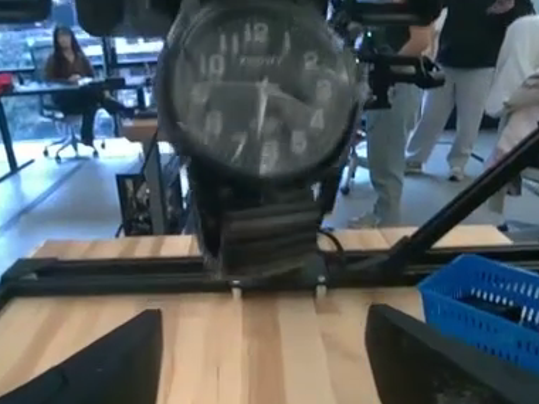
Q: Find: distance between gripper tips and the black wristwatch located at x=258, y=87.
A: 5.7 cm
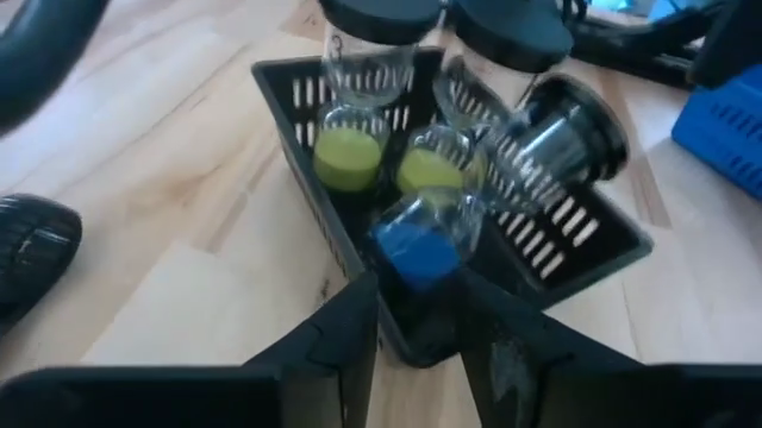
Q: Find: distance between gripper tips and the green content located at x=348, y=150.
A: 9.0 cm
